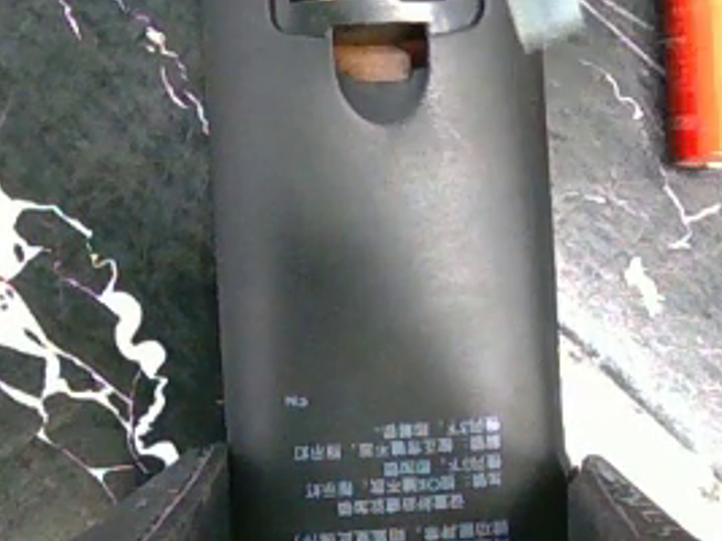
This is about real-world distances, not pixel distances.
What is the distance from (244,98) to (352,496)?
0.173 feet

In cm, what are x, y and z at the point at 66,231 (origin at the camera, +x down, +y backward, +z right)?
(-0.5, -15.4, -4.2)

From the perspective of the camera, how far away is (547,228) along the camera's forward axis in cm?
14.2

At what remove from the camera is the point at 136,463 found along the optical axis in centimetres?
15.2

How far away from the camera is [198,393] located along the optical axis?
0.501 ft

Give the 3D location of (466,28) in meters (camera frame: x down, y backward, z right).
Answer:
(-0.031, -0.137, 0.014)

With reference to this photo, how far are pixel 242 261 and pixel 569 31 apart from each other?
0.198ft

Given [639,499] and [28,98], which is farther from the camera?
[28,98]

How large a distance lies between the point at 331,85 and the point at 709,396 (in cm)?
7.3

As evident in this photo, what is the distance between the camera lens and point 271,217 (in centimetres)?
13.6

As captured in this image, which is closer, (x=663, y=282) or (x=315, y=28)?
(x=315, y=28)

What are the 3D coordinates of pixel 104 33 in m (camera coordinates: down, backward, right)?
(-0.034, -0.156, -0.037)

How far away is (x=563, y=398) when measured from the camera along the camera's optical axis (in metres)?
0.155

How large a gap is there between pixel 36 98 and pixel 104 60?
0.011m

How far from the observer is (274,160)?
136 mm

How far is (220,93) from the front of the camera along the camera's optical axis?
0.139 m

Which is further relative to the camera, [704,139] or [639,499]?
[704,139]

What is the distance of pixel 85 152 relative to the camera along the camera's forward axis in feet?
0.507

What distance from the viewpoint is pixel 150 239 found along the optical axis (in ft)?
0.505

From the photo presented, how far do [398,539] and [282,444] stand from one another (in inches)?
0.77

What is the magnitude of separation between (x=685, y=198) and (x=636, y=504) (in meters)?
0.057
